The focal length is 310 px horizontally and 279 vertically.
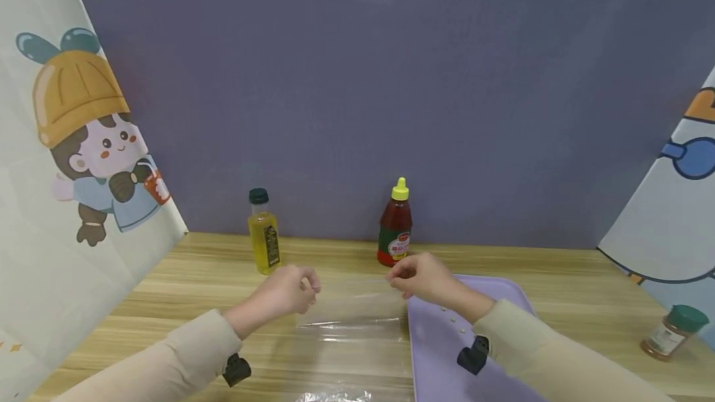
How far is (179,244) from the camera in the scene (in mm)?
710

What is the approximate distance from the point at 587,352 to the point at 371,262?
41.6cm

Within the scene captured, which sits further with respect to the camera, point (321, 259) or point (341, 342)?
point (321, 259)

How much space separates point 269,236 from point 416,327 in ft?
1.056

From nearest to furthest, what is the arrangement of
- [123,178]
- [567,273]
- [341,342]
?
1. [341,342]
2. [123,178]
3. [567,273]

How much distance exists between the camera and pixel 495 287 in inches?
23.68

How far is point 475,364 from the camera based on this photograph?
1.233 feet

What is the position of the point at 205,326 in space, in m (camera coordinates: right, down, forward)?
(-0.158, 0.146, 0.310)

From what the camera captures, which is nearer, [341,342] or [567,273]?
[341,342]

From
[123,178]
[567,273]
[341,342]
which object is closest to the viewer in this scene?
[341,342]

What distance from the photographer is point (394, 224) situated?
2.046 ft

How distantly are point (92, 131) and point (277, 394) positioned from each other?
1.764 feet

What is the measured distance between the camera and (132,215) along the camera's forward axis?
583 mm

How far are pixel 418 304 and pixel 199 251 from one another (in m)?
0.497

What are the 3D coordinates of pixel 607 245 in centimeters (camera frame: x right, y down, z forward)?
(57.6, 11.5, 73.7)

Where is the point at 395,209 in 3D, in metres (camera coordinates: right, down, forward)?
(0.074, 0.019, 0.612)

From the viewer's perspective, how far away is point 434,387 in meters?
0.419

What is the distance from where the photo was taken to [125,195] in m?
0.567

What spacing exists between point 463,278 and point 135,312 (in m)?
0.615

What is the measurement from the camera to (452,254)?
0.737 m

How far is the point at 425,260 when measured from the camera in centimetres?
43.4

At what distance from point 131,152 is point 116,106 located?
0.092m
